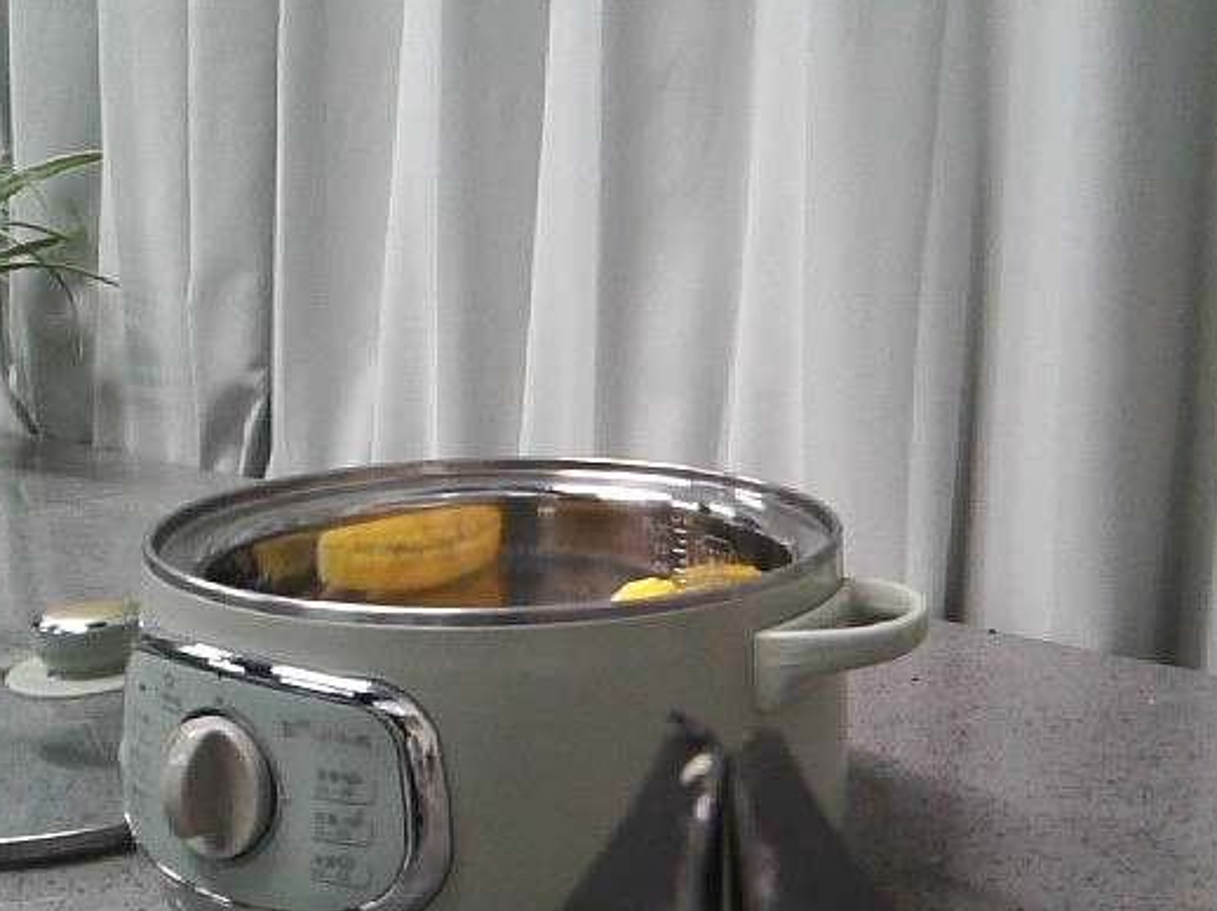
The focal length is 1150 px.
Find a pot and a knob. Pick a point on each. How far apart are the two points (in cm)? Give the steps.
Pot: at (398, 698), depth ≈ 29.1 cm
Knob: at (214, 773), depth ≈ 30.3 cm
Difference across the image ≈ 5.5 cm
Depth difference = 30.3 - 29.1 = 1.2 cm
Straight-line distance = √(difference across the image² + depth difference²) = √(5.5² + 1.2²) = 5.6 cm
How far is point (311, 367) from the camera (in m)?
1.08
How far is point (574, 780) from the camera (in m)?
0.30
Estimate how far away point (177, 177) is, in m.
1.12
